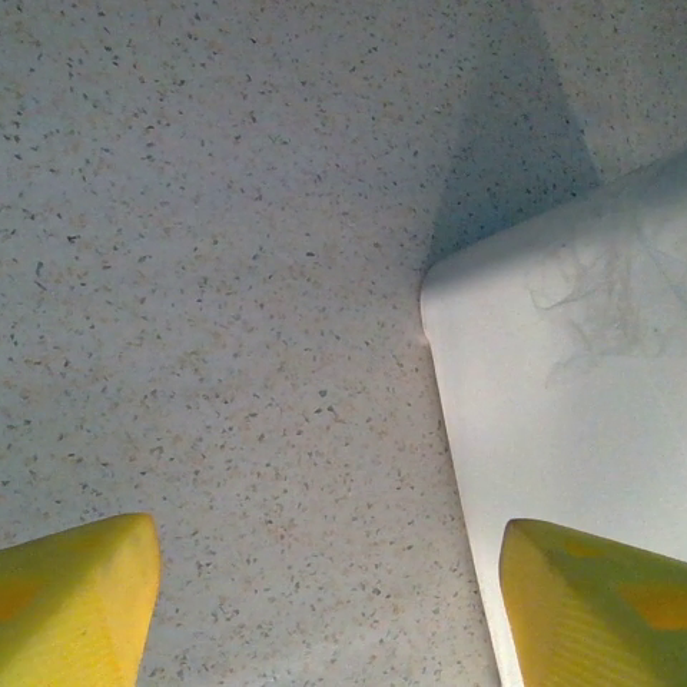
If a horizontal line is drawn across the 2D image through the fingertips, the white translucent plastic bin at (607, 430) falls above it.
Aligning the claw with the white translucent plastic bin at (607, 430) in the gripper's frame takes 9.9 cm right and 4.4 cm down.
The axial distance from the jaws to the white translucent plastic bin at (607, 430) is 9.5 cm.
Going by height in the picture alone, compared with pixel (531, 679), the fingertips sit higher.
